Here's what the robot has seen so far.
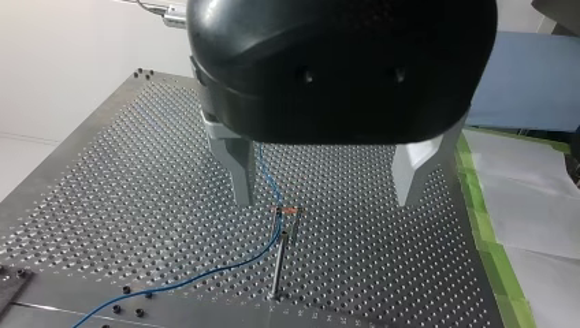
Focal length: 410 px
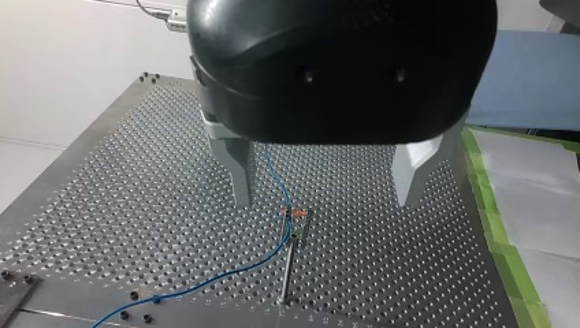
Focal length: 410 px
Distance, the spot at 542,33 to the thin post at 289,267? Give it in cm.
114.2

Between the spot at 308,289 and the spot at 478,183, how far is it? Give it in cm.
47.1

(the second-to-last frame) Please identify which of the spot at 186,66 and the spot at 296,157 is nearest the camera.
spot at 296,157

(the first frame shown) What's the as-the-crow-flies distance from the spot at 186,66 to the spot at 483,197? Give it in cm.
120.2

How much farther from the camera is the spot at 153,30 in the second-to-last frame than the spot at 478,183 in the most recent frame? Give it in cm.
66.1

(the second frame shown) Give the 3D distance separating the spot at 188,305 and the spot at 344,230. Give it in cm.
28.3

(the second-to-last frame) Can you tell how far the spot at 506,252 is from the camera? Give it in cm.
72.5

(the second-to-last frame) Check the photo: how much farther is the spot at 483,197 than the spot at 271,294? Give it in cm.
26.0

